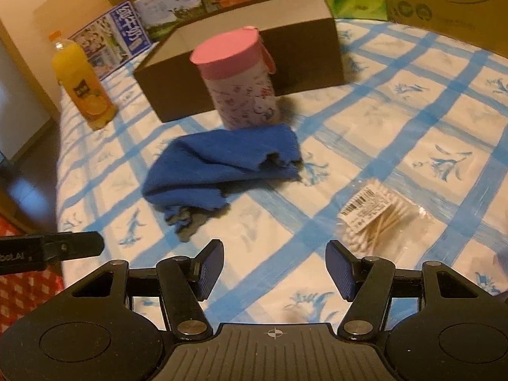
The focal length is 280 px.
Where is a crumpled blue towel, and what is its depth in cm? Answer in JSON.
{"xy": [222, 167], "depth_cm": 31.7}
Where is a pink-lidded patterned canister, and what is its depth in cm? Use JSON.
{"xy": [240, 82], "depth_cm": 33.0}
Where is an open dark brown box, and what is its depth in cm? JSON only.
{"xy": [302, 44], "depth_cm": 37.6}
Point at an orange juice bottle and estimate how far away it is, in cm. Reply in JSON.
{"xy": [83, 84], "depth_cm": 51.2}
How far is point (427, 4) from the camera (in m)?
0.446
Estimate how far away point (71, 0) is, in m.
1.081
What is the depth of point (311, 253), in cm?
26.3
